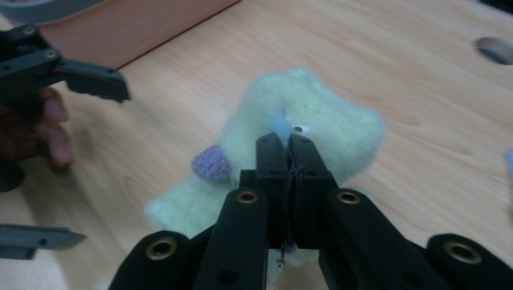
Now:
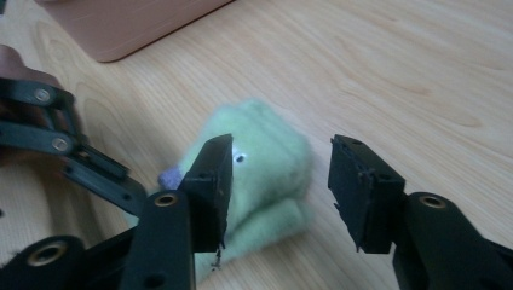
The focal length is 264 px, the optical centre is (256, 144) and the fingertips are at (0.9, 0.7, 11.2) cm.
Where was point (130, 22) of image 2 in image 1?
[114, 42]
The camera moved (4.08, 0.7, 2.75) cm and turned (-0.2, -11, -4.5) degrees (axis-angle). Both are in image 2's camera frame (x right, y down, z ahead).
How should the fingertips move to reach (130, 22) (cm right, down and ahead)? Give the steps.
Same point in image 1: (114, 42)
Lens distortion: small
With the camera's turn undone = (114, 42) rotated by (0.2, 11, 4.5) degrees = (181, 41)
Disparity in x = 181 - 130 = 51 px
Pixels from centre = 181 - 256 = -75 px
Depth = (focal length × move right - pixels from centre × move ahead) / disparity = (264 × 4.08 - (-75) × 2.75) / 51 = (1077.12 - (-206.25)) / 51 = 1283.37 / 51 = 25.2 cm
Right of the camera ≈ -12.2 cm
Down from the camera ≈ -11.9 cm
From the fingertips = (right, down, depth) - fingertips = (-12.2, -11.9, 25.2) - (0.9, 0.7, 11.2) = (-13.1, -12.6, 14.0) cm
Is that point where the fingertips would close? no
